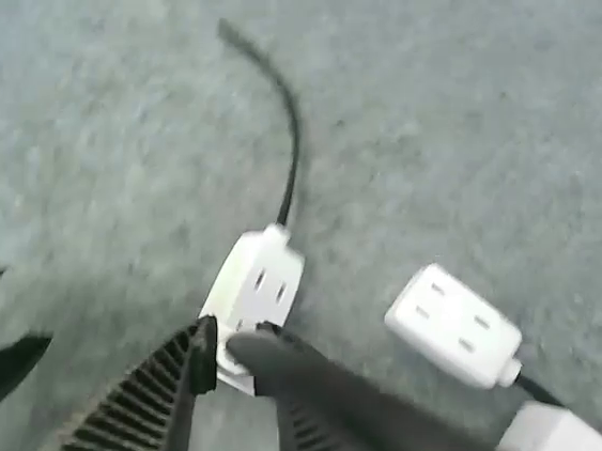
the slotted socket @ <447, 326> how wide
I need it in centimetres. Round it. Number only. 3
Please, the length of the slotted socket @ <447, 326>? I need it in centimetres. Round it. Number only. 6
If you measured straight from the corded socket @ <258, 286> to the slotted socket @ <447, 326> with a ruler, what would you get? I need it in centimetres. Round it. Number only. 8
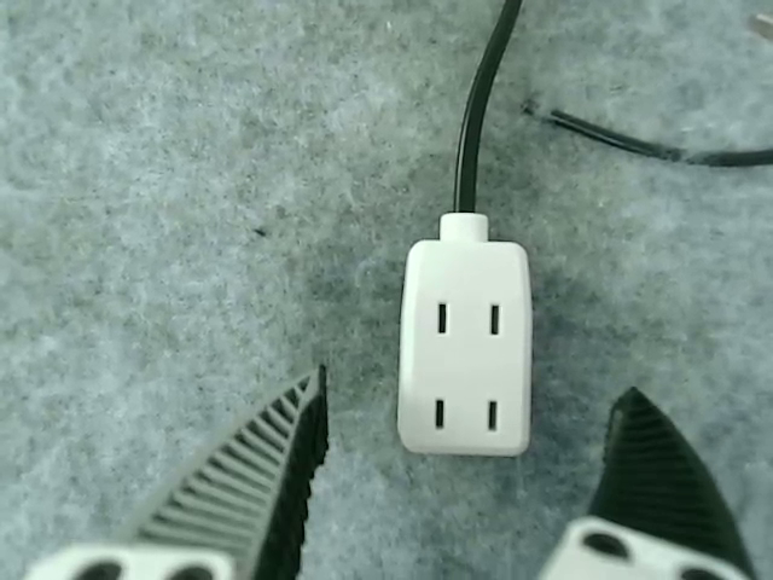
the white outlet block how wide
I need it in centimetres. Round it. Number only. 3
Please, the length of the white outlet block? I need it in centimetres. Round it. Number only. 5
